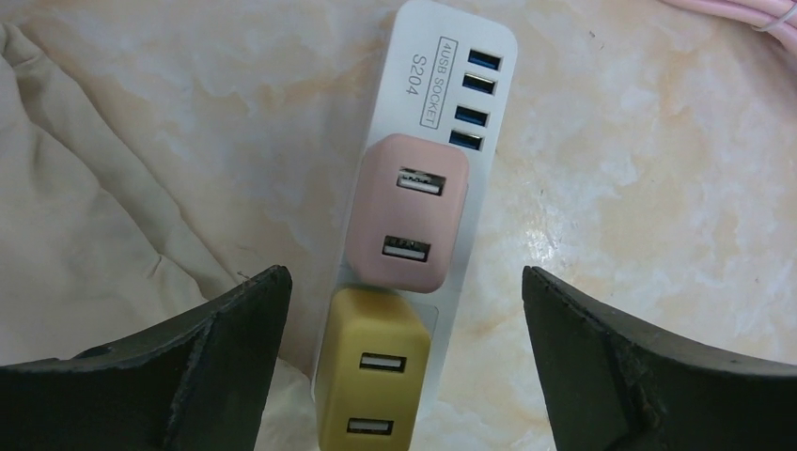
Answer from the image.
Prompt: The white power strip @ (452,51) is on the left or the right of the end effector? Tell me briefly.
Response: Compared with the jaws, the white power strip @ (452,51) is off to the right.

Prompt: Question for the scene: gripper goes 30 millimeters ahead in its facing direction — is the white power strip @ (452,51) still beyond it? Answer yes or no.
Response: Yes

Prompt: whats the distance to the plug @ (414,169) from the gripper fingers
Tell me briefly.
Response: The Euclidean distance from the gripper fingertips to the plug @ (414,169) is 5.8 centimeters.

